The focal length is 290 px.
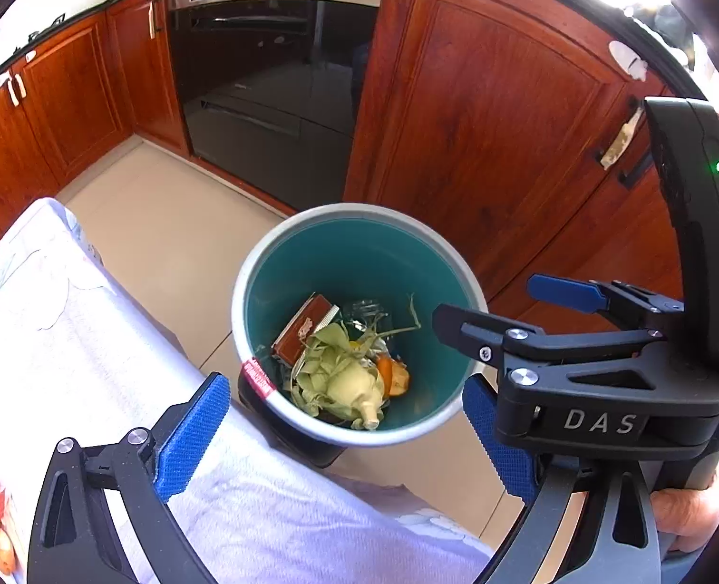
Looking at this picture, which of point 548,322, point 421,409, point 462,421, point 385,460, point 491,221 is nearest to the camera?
point 421,409

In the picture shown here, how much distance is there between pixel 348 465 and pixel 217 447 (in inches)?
20.54

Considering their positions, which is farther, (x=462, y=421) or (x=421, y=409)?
(x=462, y=421)

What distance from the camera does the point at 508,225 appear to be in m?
0.42

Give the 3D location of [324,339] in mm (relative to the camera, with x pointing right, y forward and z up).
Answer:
(-40, 326, -54)

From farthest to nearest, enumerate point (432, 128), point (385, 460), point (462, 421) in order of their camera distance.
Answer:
point (462, 421) > point (385, 460) > point (432, 128)

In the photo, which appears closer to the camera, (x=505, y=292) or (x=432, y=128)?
(x=432, y=128)

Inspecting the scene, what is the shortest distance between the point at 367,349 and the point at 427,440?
0.41m

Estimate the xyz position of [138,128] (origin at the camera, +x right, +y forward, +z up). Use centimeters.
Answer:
(-93.5, 83.2, 71.2)

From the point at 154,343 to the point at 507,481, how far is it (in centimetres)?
20.4

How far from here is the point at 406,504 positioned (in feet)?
0.94

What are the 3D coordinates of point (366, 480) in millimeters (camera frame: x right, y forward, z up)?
(21, 543, -412)

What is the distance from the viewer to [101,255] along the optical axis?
0.67 meters

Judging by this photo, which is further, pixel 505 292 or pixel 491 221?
pixel 505 292

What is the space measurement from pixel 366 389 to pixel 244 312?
0.13 meters

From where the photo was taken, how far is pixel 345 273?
0.37 metres

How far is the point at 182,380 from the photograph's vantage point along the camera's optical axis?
0.479 feet

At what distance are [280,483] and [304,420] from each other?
0.07 meters

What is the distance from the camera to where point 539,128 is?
0.28 metres

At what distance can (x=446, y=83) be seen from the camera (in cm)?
30.8

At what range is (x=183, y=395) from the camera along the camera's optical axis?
13.8 centimetres

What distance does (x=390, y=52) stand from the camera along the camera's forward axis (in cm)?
30.2

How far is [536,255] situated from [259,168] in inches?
25.91
